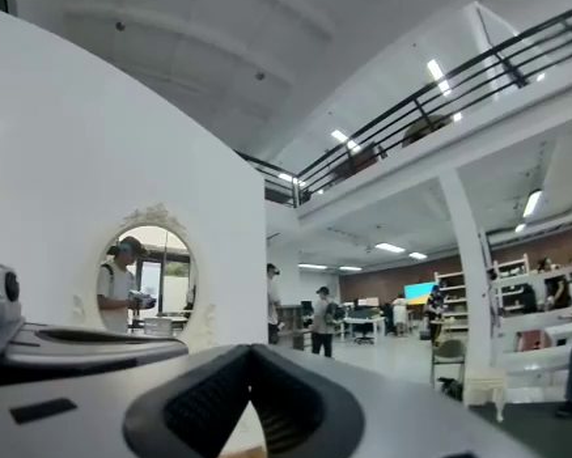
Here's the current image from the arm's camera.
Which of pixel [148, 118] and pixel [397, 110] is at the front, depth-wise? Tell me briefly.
Measured from the camera, the closer of pixel [148, 118] and pixel [397, 110] is pixel [148, 118].
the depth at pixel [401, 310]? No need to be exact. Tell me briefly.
Along the camera's viewing axis, pixel [401, 310] is 5.0 m out.
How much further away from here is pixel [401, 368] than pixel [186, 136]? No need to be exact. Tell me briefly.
Relative to the camera, pixel [401, 368] is deeper than pixel [186, 136] by 1.7 m.
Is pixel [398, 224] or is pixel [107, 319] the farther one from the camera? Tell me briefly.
Comparing pixel [107, 319] and pixel [398, 224], the more distant object is pixel [398, 224].
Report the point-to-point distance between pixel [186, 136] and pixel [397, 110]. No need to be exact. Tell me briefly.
Pixel [186, 136] and pixel [397, 110] sit about 2.8 m from each other.
